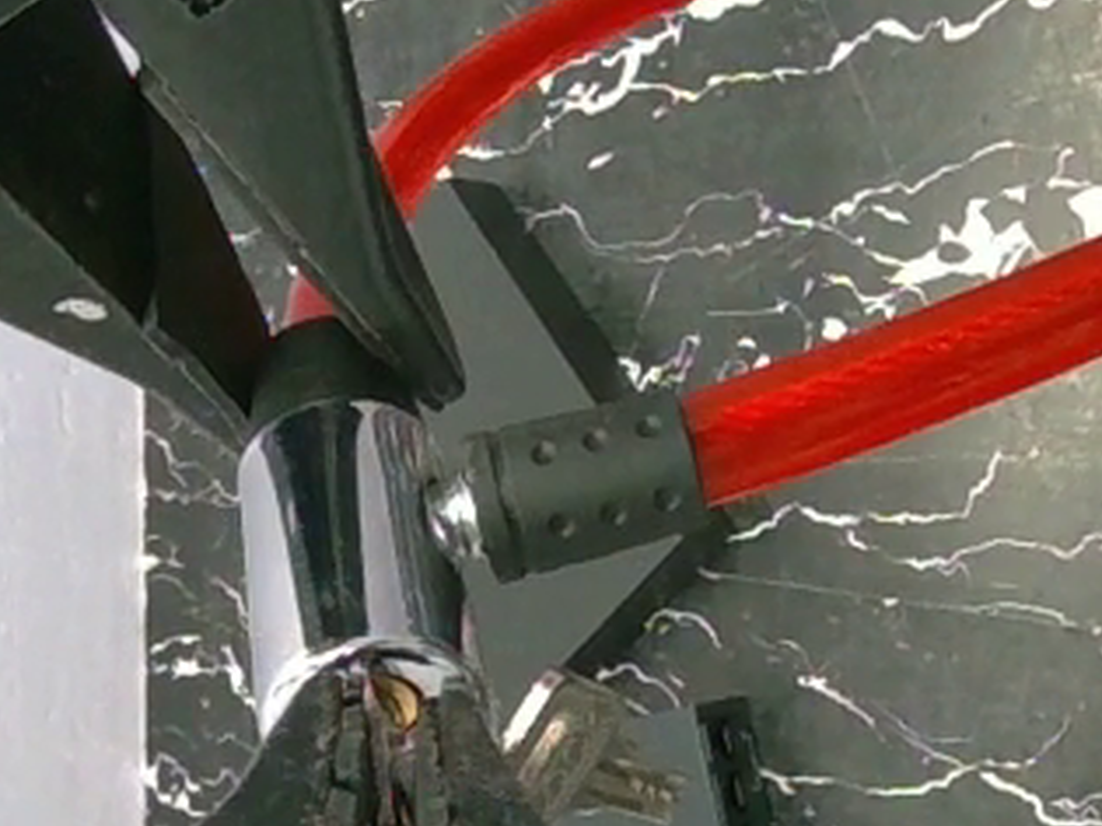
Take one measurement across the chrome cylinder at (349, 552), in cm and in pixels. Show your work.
Physical span ≈ 2.1 cm
Endpoints: (247, 574), (432, 536)
Span in the image = sqrt((432 - 247)^2 + (574 - 536)^2) = 189 px
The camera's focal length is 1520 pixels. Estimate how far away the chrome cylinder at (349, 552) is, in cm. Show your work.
Depth = focal length * physical span / span in the image = 1520 * 2.1 / 189 = 16.9 cm
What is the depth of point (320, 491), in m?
0.168
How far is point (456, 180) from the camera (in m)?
0.551
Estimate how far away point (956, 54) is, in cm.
40.1
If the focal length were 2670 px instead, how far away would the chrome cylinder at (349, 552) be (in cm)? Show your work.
Depth = focal length * physical span / span in the image = 2670 * 2.1 / 189 = 29.7 cm
